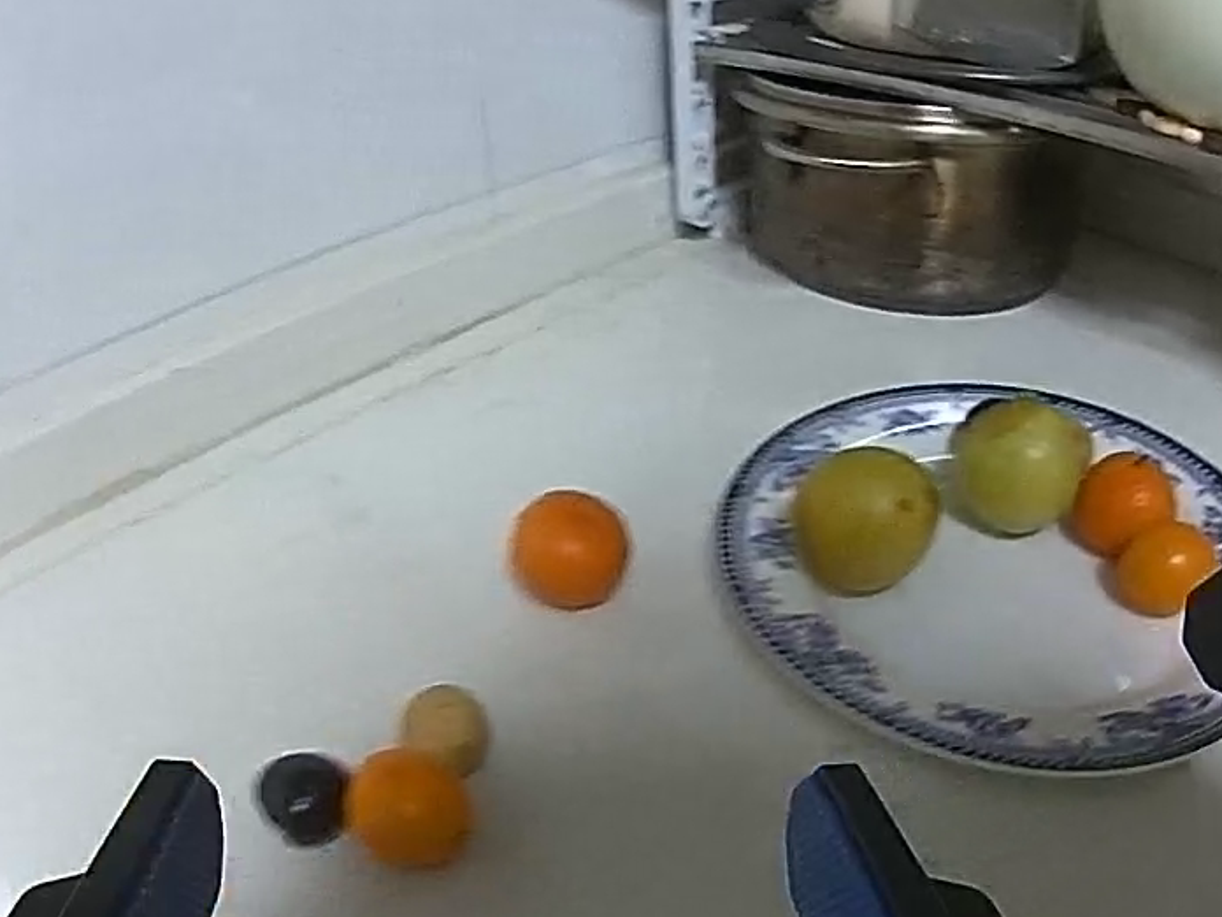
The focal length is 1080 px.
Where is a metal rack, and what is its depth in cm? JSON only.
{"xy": [1080, 104], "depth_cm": 42.2}
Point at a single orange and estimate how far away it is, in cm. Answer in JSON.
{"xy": [571, 547], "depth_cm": 35.0}
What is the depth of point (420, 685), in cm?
34.3
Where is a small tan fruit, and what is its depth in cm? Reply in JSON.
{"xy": [448, 728], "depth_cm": 29.8}
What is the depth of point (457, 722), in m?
0.30
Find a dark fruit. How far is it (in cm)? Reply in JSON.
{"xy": [299, 798], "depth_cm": 28.1}
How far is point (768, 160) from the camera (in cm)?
53.8
